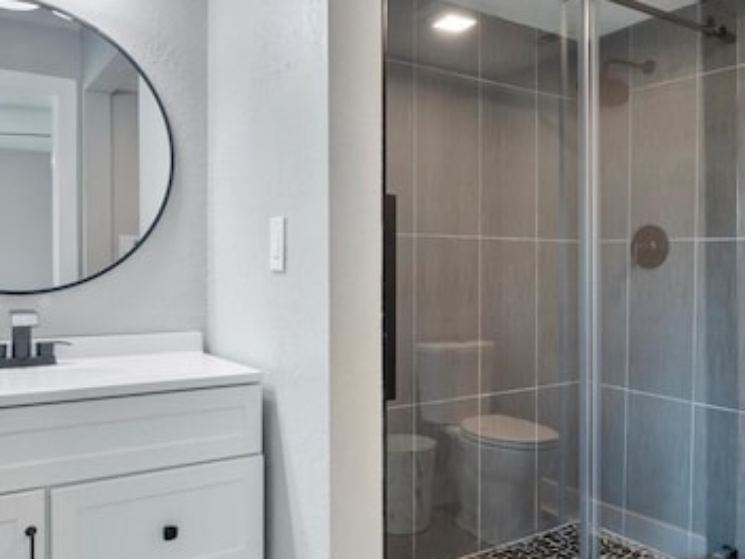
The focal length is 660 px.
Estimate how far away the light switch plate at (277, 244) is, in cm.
155.8
